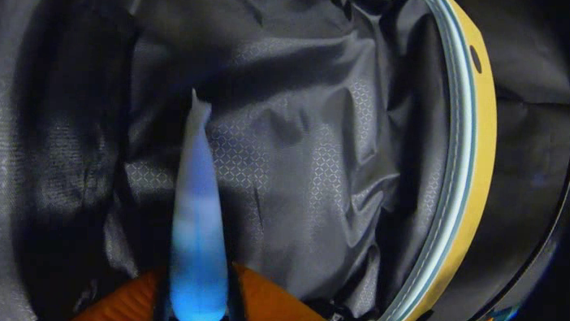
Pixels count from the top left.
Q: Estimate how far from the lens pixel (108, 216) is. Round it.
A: Pixel (108, 216) lies at roughly 0.10 m from the camera.
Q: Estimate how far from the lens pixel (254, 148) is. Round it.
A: Pixel (254, 148) lies at roughly 0.14 m from the camera.
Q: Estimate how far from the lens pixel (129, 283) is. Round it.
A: Pixel (129, 283) lies at roughly 0.09 m from the camera.
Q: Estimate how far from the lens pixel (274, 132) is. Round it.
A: Pixel (274, 132) lies at roughly 0.14 m from the camera.
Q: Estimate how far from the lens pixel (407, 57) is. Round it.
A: Pixel (407, 57) lies at roughly 0.16 m from the camera.
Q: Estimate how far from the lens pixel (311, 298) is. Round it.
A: Pixel (311, 298) lies at roughly 0.17 m from the camera.
